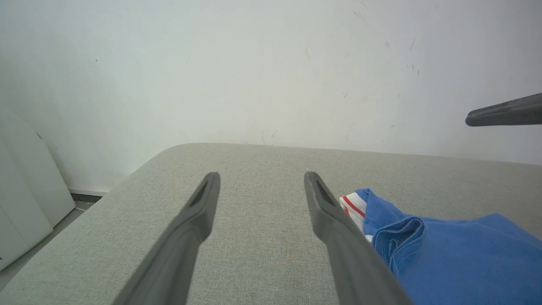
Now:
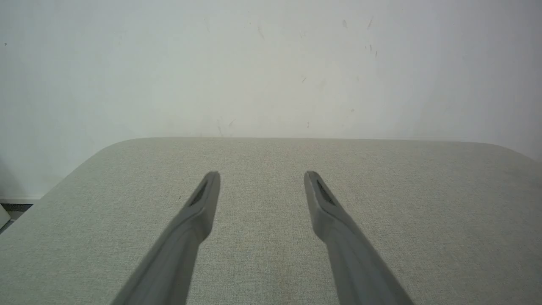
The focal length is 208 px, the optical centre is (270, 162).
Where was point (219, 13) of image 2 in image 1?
[273, 37]
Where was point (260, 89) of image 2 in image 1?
[303, 103]
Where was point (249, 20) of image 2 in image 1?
[298, 43]
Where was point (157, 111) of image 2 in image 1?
[211, 120]
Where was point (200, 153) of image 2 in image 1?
[250, 156]
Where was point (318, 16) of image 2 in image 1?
[362, 38]
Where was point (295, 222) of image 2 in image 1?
hidden
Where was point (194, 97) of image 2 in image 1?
[243, 108]
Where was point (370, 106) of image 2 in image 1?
[411, 123]
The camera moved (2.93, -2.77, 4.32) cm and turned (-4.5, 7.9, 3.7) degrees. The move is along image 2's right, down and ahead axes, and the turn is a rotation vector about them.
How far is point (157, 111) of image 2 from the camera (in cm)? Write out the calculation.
In image 1: (211, 120)
Lens distortion: small
Without the rotation = (211, 120) rotated by (4.5, -7.9, -3.7) degrees = (174, 105)
Parallax in x = 174 - 157 = 17 px
Pixels from centre = 174 - 270 = -96 px
Depth = (focal length · move right - pixels from centre · move ahead) / parallax = (208 · 2.93 - (-96) · 4.32) / 17 = (609.44 - (-414.72)) / 17 = 1024.16 / 17 = 60.2 cm
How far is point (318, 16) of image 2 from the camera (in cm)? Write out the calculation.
In image 1: (362, 38)
Lens distortion: small
Without the rotation = (362, 38) rotated by (4.5, -7.9, -3.7) degrees = (325, 17)
Parallax in x = 325 - 318 = 7 px, too small to triangulate
Estimated depth ≈ 48.3 cm
